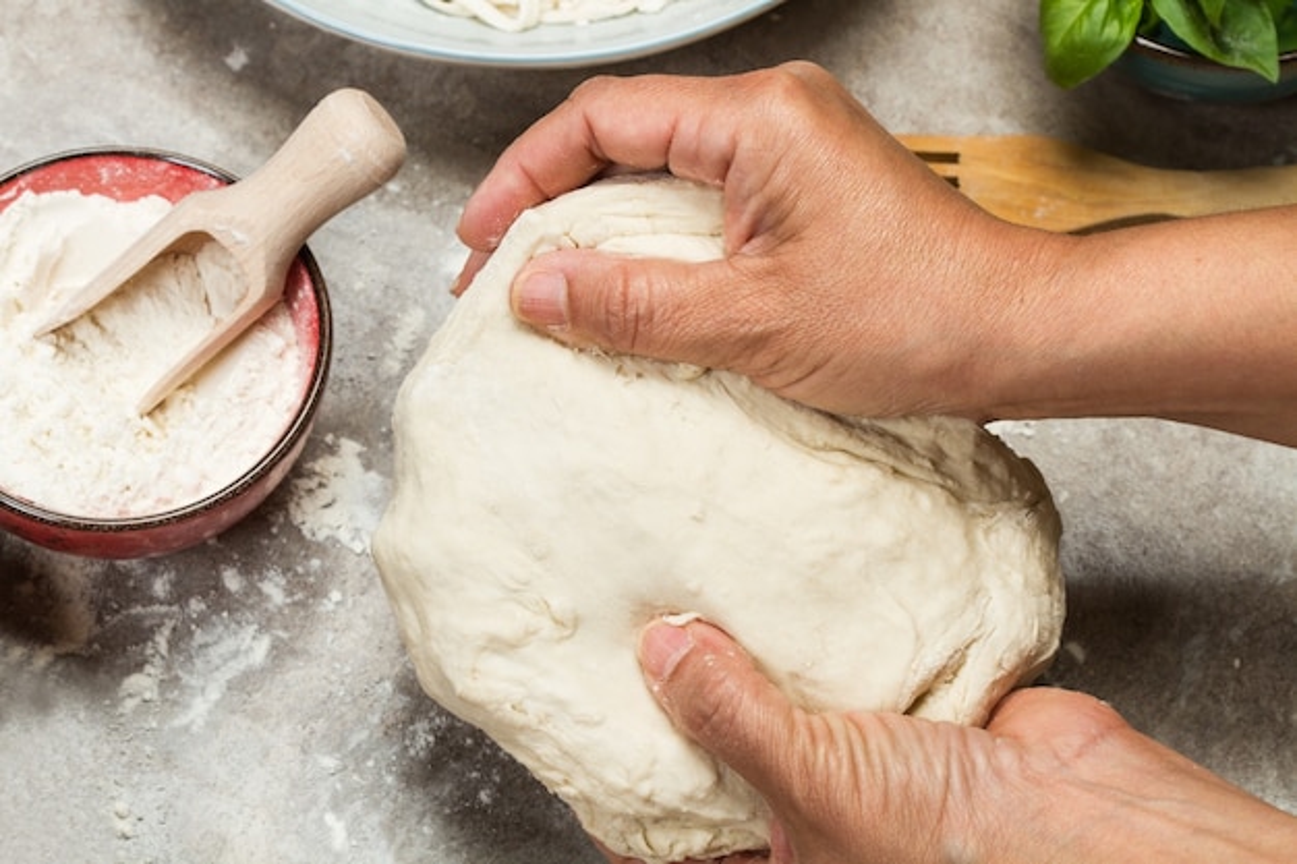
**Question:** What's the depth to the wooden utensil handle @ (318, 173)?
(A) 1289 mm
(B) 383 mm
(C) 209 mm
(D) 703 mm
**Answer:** D

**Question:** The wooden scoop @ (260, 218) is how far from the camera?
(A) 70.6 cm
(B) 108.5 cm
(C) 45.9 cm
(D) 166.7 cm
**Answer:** A

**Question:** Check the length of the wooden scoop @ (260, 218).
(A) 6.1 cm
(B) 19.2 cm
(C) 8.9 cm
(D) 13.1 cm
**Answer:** D

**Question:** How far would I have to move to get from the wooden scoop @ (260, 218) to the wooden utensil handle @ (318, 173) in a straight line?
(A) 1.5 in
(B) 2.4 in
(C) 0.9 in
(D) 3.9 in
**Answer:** C

